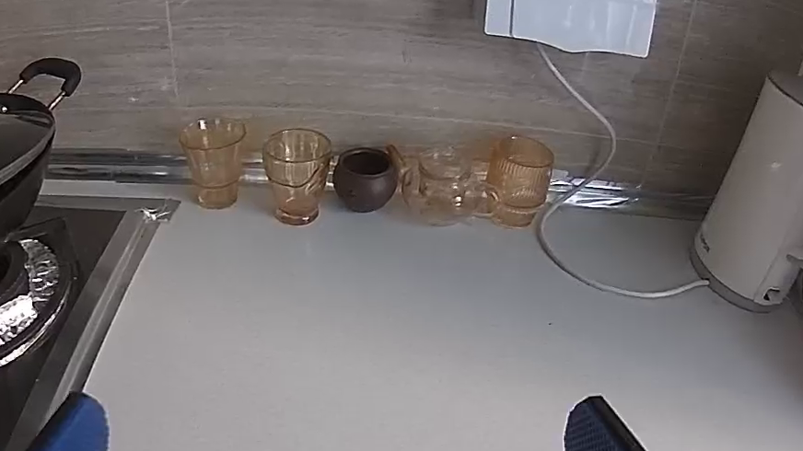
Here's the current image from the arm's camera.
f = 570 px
Is the pixel column number of the white kettle lower than that of the image's centre column?
no
Pushing it toward the image centre, which direction does the white kettle go: left or right?
left
